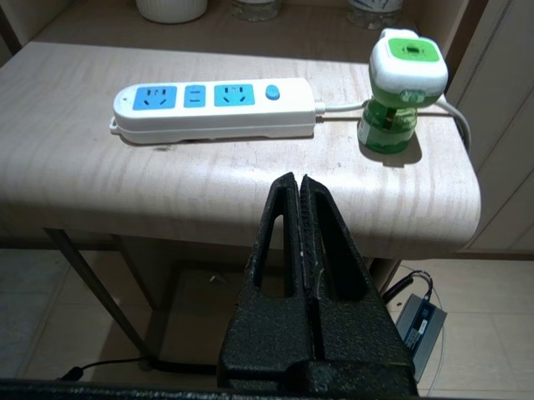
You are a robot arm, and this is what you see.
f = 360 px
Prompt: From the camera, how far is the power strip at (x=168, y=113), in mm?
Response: 295

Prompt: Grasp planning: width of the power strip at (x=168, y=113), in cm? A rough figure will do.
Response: 5

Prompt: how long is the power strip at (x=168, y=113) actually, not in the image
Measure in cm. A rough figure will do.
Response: 17

